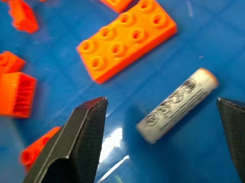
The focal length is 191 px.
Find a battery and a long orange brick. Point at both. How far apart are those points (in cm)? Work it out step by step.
Battery: pixel (177, 104), depth ≈ 10.4 cm
Long orange brick: pixel (126, 37), depth ≈ 12.8 cm
Gap in the image plane ≈ 5.2 cm
Depth gap = 12.8 - 10.4 = 2.4 cm
Distance = √(gap in the image plane² + depth gap²) = √(5.2² + 2.4²) = 5.7 cm
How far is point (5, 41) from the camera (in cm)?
18.4
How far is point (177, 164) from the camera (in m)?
0.10
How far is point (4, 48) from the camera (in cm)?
18.2
